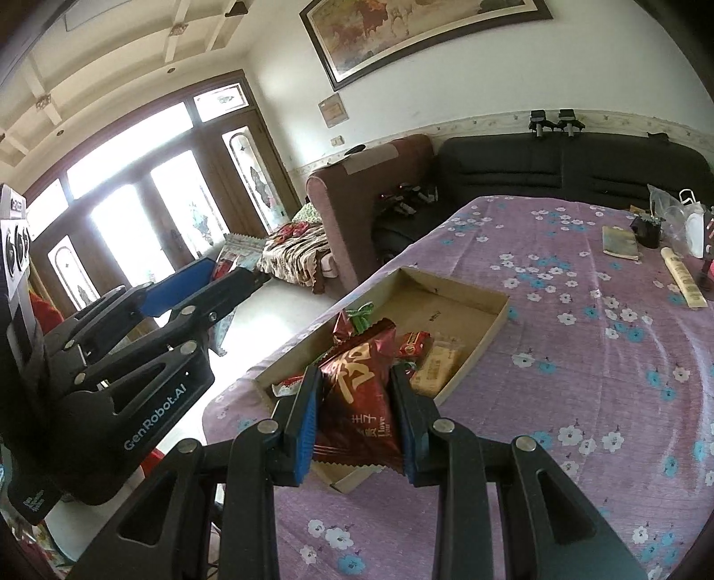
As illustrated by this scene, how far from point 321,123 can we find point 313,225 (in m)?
1.080

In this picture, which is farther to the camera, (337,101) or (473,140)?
(337,101)

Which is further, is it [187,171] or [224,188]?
[224,188]

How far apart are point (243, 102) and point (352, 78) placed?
1697mm

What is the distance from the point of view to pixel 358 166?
1367 millimetres

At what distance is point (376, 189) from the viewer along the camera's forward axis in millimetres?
1462

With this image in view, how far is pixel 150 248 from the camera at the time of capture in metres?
2.256

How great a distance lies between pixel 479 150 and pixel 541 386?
155.3 cm

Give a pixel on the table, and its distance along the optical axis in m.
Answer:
(580, 401), 0.196 m

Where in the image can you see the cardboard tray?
[496, 312]

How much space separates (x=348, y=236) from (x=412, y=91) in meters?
1.247

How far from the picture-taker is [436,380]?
0.281 metres

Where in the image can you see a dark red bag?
(357, 401)

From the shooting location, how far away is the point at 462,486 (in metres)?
0.050

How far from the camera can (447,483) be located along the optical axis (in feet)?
0.173

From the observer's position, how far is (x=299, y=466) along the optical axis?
0.067 meters

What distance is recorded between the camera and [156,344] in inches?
3.50

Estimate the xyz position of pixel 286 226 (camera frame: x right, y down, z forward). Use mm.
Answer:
(-727, -795, 2741)

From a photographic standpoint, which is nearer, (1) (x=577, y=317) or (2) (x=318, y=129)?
(1) (x=577, y=317)

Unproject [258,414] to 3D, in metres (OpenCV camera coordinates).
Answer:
(-0.132, 0.151, 0.331)
